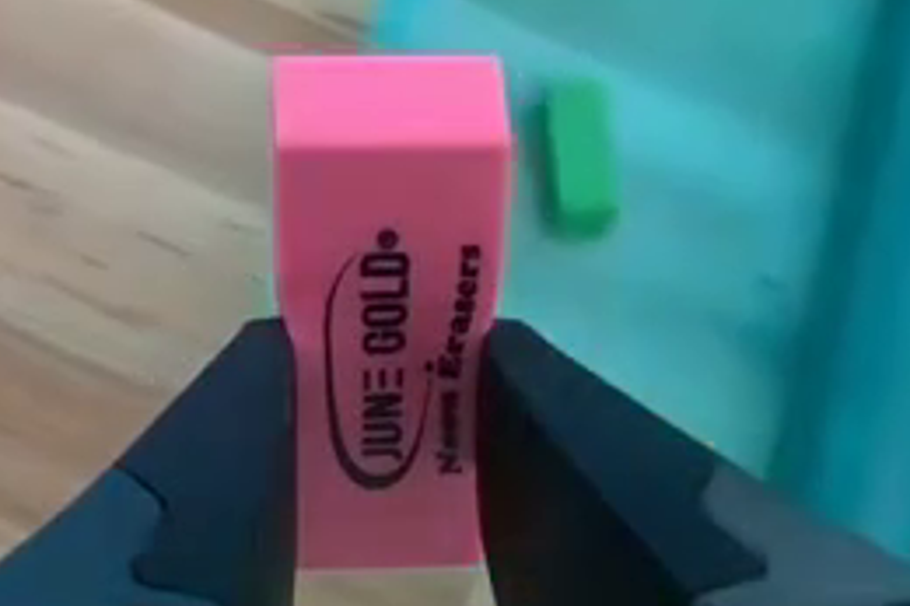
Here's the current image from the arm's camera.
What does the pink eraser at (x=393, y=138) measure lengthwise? It's 0.049 metres long.
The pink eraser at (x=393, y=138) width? That'd be about 0.019 metres.
